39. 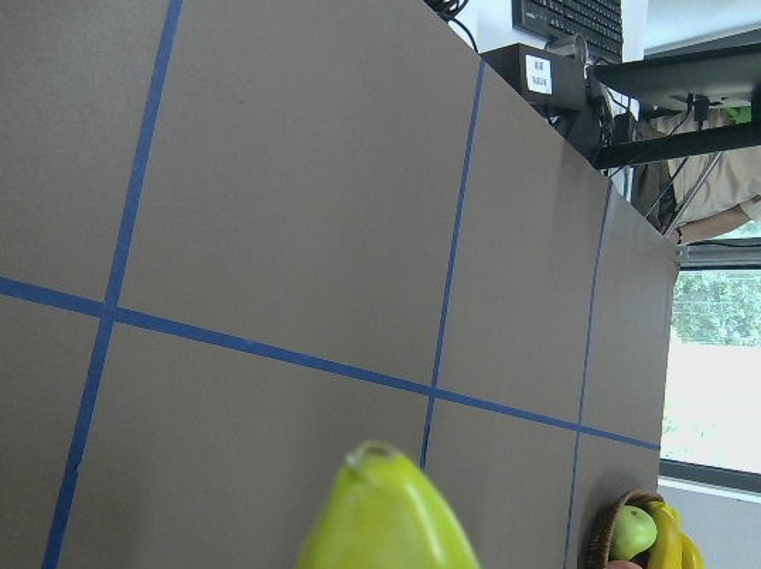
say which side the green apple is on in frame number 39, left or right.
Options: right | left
right
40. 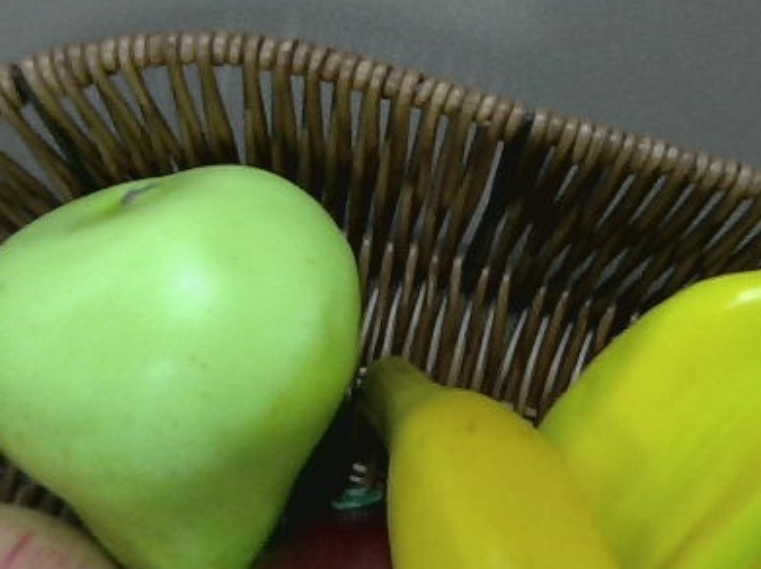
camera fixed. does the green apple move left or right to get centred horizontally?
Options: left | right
right
